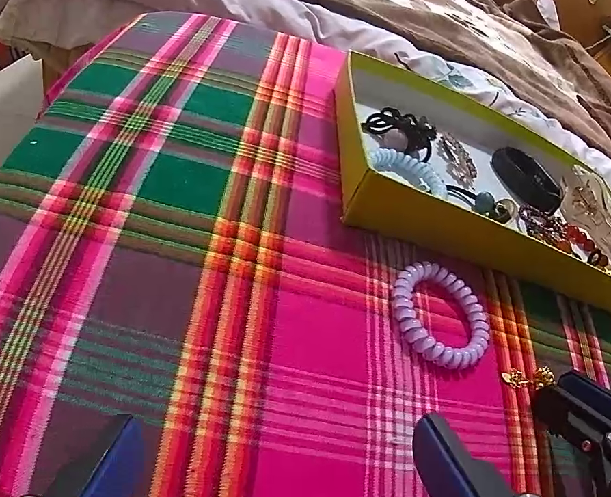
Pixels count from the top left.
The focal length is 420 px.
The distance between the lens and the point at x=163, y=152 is 7.8 inches.
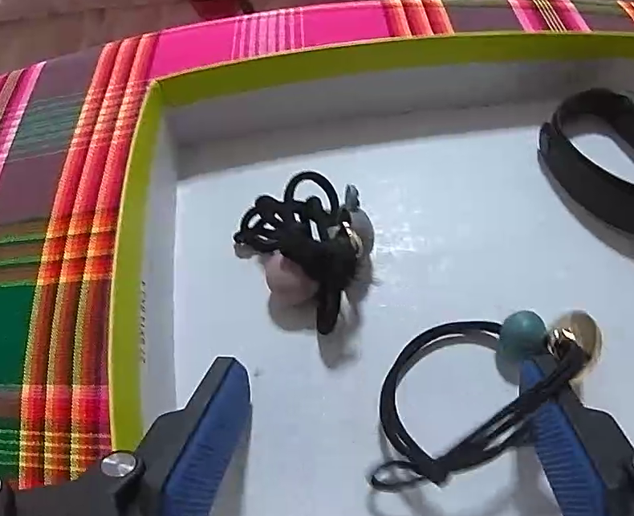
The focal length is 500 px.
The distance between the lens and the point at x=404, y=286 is 5.7 inches.
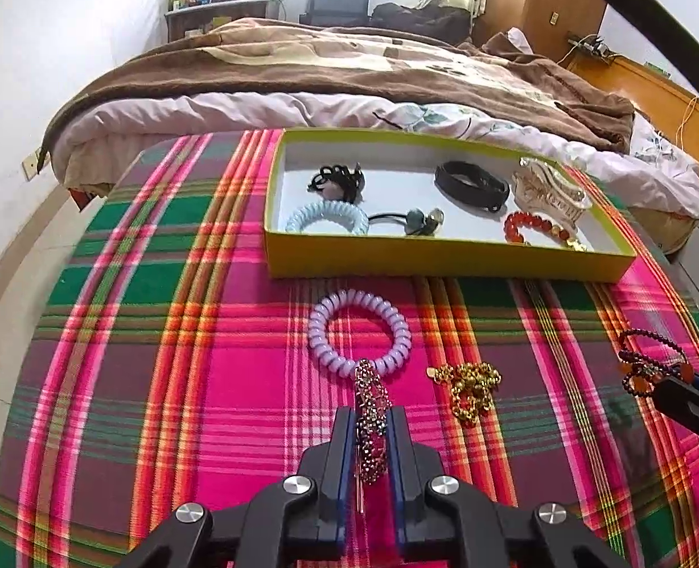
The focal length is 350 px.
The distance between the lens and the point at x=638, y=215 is 28.1 inches.
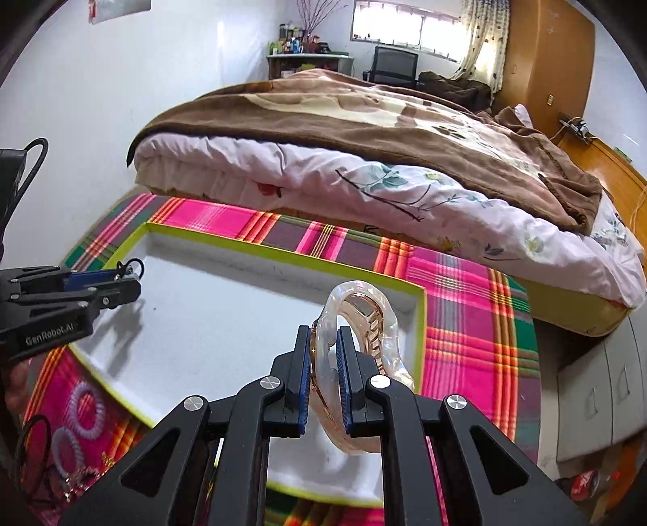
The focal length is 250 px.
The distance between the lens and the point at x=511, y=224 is 16.1 inches.
